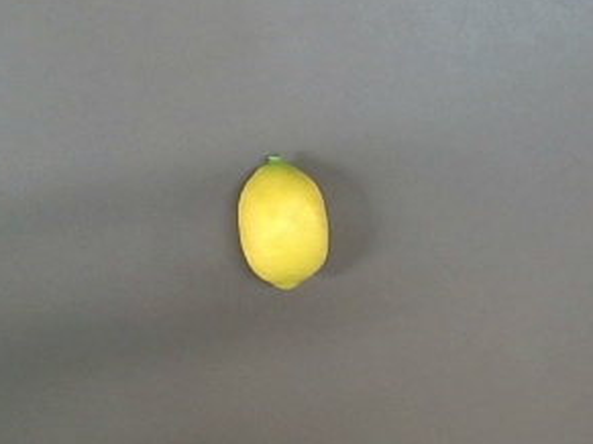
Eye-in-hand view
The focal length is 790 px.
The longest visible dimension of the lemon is 9 centimetres.
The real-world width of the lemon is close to 6 centimetres.
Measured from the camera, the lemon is 53 centimetres away.
